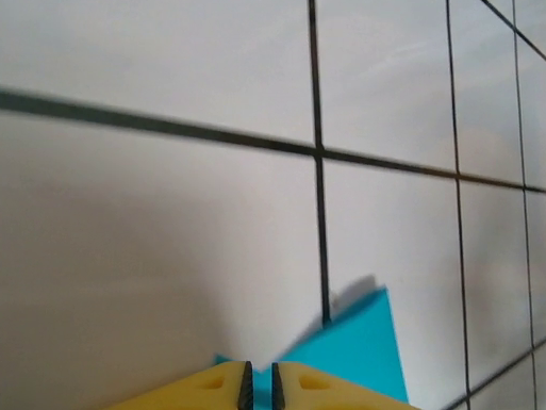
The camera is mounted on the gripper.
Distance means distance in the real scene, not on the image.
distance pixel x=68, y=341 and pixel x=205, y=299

3.1 centimeters

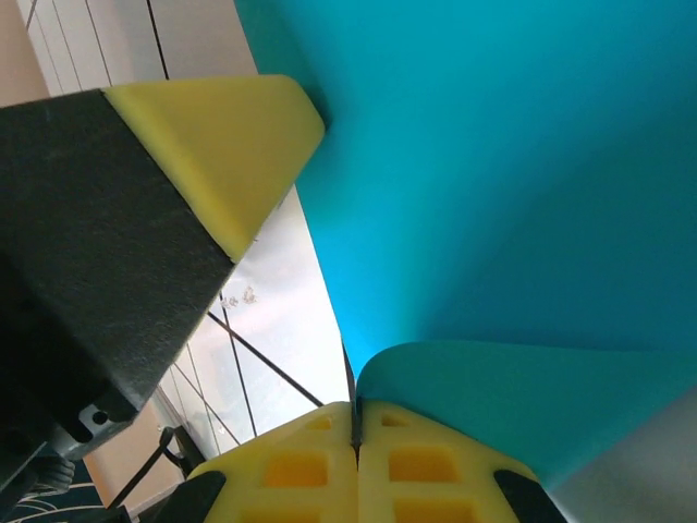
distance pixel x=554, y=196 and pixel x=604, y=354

2.4 centimeters

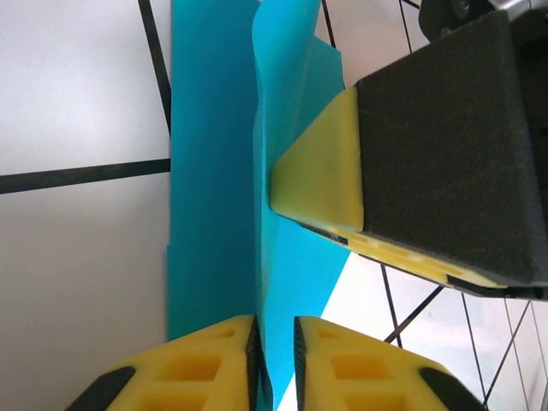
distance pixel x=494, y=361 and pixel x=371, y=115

29.5 centimeters

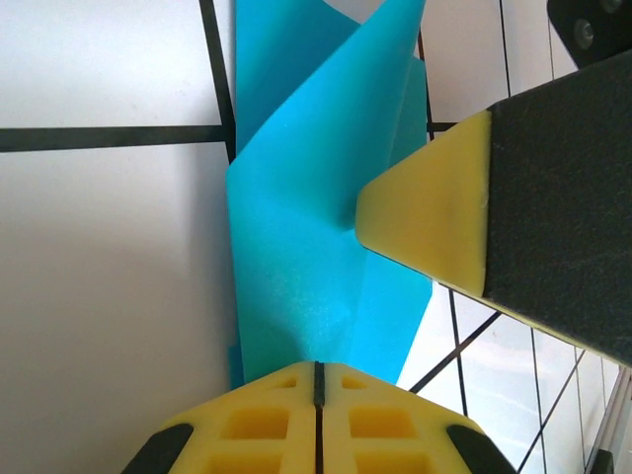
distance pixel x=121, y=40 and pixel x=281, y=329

7.2 centimeters

